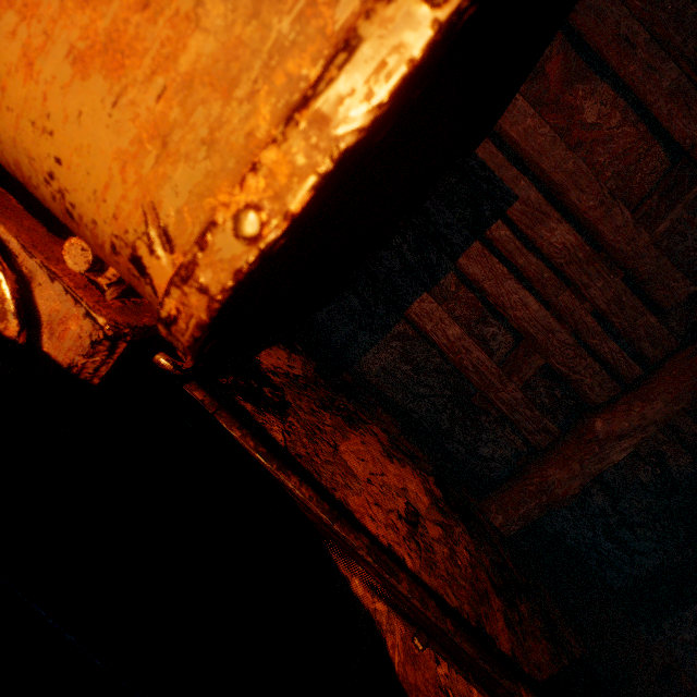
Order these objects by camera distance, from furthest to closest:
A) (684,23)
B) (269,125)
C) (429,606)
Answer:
1. (684,23)
2. (429,606)
3. (269,125)

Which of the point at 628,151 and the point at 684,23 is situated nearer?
the point at 684,23

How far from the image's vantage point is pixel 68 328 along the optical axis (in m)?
0.66

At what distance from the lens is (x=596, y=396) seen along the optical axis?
8.84 ft

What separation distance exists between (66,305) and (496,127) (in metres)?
2.77

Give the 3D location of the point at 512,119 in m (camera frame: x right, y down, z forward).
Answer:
(1.12, -1.56, 2.37)

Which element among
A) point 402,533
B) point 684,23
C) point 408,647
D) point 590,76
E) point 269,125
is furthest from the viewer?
point 590,76

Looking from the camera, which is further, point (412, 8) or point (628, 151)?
point (628, 151)

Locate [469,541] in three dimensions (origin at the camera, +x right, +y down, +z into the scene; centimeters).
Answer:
(71, 113, 204)

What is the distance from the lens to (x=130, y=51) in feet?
0.99

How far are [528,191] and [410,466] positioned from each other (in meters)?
2.09

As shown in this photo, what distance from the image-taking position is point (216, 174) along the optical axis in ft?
1.03

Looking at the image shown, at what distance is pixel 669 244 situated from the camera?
2.83 meters

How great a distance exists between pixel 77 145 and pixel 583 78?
348 cm

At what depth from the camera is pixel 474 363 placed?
2.76 metres

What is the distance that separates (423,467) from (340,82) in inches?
98.8

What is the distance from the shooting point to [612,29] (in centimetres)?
219

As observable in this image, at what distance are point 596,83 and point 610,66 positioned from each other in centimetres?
33

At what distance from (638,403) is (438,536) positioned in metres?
1.76

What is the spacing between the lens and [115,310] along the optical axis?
0.68 metres

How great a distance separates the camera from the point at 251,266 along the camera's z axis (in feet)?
1.02

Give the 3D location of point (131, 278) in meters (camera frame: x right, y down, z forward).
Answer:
(-0.24, -0.08, 0.39)
